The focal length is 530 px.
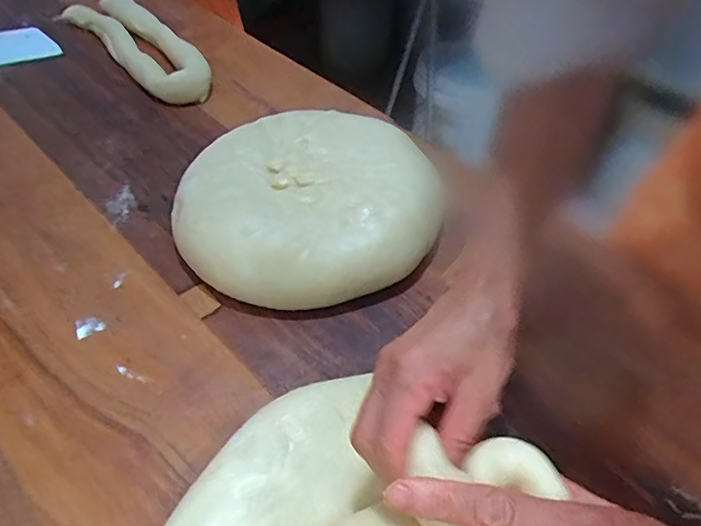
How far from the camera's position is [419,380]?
25.9 cm

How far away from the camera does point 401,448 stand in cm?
25.6

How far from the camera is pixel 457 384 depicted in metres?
0.26

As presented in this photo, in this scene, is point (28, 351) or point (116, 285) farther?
point (116, 285)

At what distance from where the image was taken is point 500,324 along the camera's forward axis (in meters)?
0.28

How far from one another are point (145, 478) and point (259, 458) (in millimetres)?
81

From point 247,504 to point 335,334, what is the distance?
156 mm

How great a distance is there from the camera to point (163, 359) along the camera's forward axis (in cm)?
41.3

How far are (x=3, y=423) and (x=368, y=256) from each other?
29.4 cm

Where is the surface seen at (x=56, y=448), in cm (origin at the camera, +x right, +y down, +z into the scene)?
(-19.9, 12.5, 35.9)

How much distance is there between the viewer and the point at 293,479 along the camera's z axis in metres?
0.33

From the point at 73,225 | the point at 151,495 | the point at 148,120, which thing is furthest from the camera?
the point at 148,120

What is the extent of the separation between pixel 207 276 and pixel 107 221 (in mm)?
138

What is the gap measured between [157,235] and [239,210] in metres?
0.09

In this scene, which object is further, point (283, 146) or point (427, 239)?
point (283, 146)

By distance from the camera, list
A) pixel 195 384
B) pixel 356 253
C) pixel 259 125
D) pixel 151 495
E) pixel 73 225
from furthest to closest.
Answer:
1. pixel 259 125
2. pixel 73 225
3. pixel 356 253
4. pixel 195 384
5. pixel 151 495

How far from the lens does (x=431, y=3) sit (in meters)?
1.34

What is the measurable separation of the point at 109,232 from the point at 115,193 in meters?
0.07

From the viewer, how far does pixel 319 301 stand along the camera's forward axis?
0.45 m

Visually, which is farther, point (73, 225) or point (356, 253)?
point (73, 225)

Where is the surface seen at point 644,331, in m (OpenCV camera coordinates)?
(0.259, 0.060, 0.468)

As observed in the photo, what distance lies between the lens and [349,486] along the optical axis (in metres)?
0.32

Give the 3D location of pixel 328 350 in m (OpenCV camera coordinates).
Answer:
(-0.018, 0.069, 0.424)
